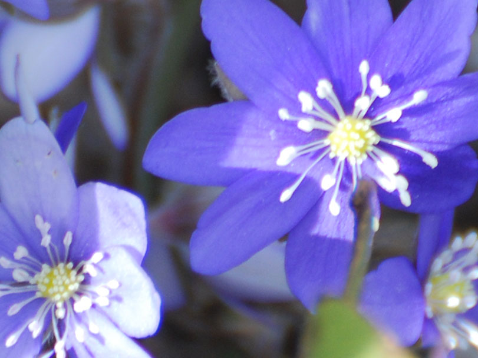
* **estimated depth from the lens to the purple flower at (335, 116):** 9 cm
